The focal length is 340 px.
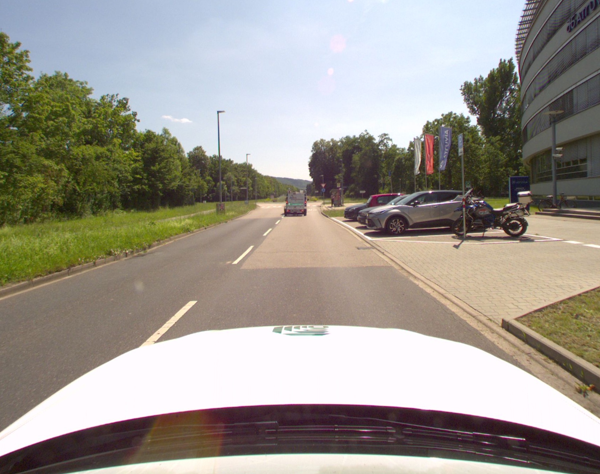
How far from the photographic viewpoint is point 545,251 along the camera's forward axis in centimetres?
816

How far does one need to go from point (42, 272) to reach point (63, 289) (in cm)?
115

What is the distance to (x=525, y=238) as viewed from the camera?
33.5ft

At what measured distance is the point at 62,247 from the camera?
339 inches

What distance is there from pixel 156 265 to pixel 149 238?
422 centimetres

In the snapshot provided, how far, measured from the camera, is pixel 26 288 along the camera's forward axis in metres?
6.75

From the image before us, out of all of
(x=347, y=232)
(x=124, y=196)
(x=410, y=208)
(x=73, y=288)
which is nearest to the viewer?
(x=73, y=288)

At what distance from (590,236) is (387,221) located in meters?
5.73

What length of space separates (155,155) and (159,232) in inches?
1111

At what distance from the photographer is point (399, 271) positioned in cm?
715

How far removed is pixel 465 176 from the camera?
50575mm

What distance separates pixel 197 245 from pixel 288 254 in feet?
14.5

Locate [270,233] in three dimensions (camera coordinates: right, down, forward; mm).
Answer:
(-1310, -198, 15029)

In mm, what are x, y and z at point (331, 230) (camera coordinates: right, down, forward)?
(1381, -336, 15565)

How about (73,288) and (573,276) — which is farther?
(73,288)

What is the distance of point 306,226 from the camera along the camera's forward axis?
60.5 ft

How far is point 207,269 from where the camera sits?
304 inches

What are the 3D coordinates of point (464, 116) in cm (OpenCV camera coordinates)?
(2111, -1529, 4296)

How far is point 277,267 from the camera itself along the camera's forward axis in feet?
25.0

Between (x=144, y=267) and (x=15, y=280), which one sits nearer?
(x=15, y=280)

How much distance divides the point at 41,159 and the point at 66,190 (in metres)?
5.65

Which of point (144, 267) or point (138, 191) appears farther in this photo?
point (138, 191)

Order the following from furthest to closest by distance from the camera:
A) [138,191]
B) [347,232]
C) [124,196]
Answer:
1. [138,191]
2. [124,196]
3. [347,232]
